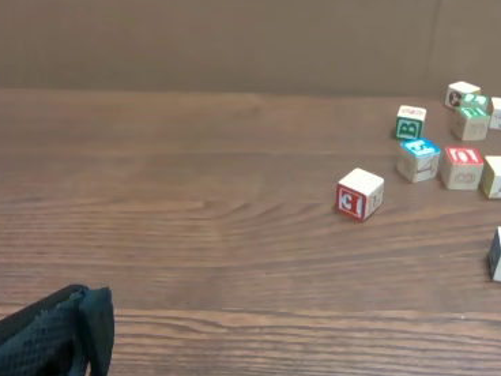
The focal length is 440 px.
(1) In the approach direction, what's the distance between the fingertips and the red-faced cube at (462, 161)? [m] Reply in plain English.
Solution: Measured along the approach axis, the fingertips are short of the red-faced cube at (462, 161) by 0.303 meters.
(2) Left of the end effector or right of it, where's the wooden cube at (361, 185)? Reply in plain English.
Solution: For alignment with the wooden cube at (361, 185), the direction of travel is right.
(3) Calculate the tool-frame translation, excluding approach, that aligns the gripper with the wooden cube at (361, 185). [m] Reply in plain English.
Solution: The alignment correction needed for the wooden cube at (361, 185) in the end effector's frame is 0.043 meters to the right and 0.117 meters down.
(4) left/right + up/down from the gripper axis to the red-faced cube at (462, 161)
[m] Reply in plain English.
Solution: The sideways and vertical offset from the gripper's axis to the red-faced cube at (462, 161) is 0.144 meters to the right and 0.118 meters down.
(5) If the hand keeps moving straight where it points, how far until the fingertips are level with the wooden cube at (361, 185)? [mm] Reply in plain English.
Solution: Measured along the approach axis, the fingertips are short of the wooden cube at (361, 185) by 257 millimeters.
